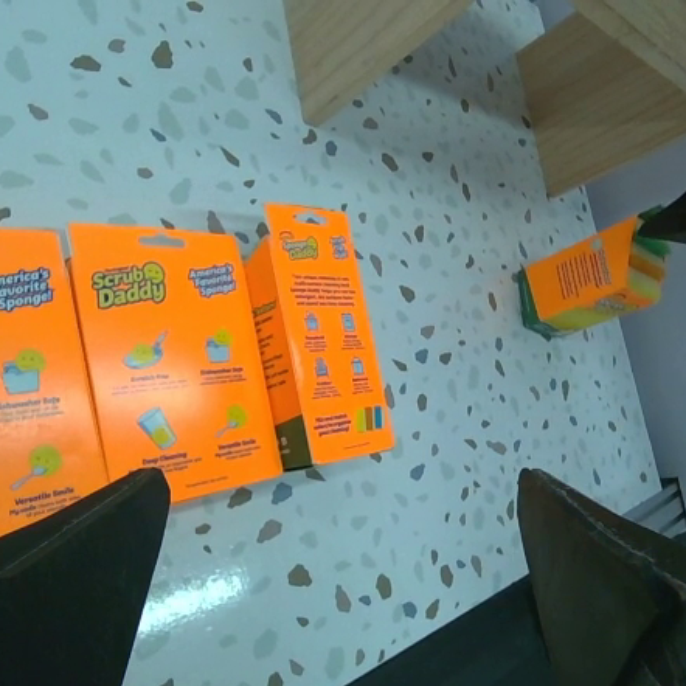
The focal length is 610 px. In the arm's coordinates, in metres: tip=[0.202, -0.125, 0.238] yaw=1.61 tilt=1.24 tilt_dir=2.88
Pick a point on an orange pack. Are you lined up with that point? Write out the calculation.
Orange pack: pixel (306, 291)
Where the gripper would land if it went straight down: (63, 518)
Offset right in the image ≈ 0.103 m
Offset up in the image ≈ 0.137 m
Image right, in the arm's axes = (cos(yaw), sin(yaw)) = (cos(1.61), sin(1.61)) = (-0.039, 0.999)
Image up, in the arm's axes = (-sin(yaw), cos(yaw)) = (-0.999, -0.039)
Move = offset right · image right + offset up · image up = 0.103 · (-0.039, 0.999) + 0.137 · (-0.999, -0.039) = (-0.141, 0.098) m
Target = tip + move = (0.202, -0.125) + (-0.141, 0.098) = (0.061, -0.027) m
Length of the move = √((-0.141)² + 0.098²) = 0.172 m
Lined up (within 0.02 m)? 0.172 ≥ 0.02, so no
